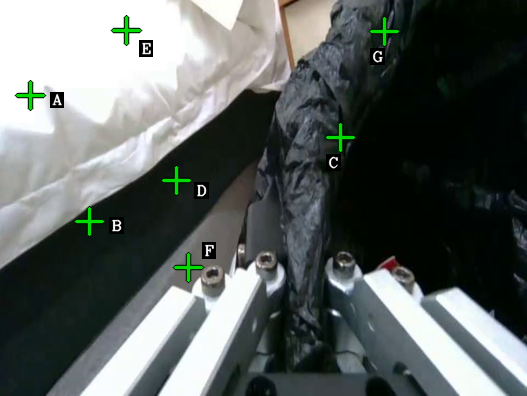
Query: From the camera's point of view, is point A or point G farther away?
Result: Point A.
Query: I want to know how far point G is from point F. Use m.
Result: 0.437 m.
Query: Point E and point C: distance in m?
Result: 0.336 m.
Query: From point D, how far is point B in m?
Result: 0.153 m.
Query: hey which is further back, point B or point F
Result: Point F.
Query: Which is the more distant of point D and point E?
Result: Point D.
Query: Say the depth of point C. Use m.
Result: 0.118 m.
